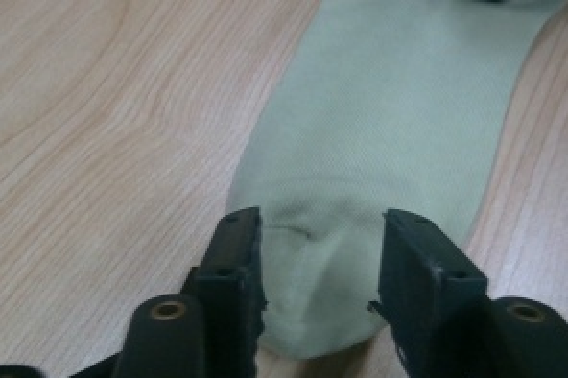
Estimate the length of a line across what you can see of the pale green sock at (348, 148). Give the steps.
Real size ≈ 7.6 cm
Edge pixels: (263, 114), (479, 200)
Size in the image = √((479 - 263)² + (200 - 114)²) = 232 px
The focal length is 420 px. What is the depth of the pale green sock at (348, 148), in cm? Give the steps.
Distance from the camera = focal length × real size / size in the image = 420 × 7.6 / 232 = 13.8 cm
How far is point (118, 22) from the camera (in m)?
0.166
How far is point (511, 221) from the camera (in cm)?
12.7
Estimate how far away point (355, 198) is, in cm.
11.1
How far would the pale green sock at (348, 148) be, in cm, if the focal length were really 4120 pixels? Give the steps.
Distance from the camera = focal length × real size / size in the image = 4120 × 7.6 / 232 = 135.0 cm
